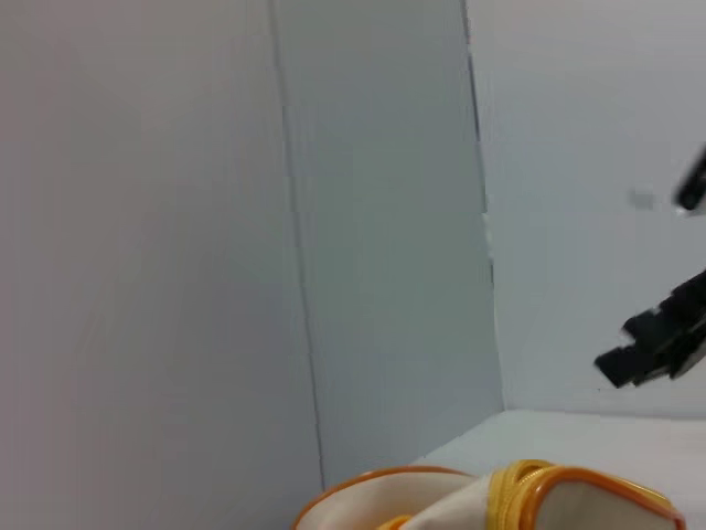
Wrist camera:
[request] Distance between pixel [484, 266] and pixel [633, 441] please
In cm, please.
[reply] 29.6
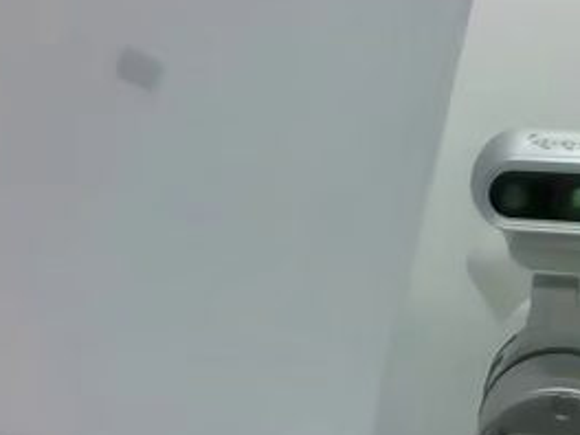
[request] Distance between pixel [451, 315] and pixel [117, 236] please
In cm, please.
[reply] 87.2
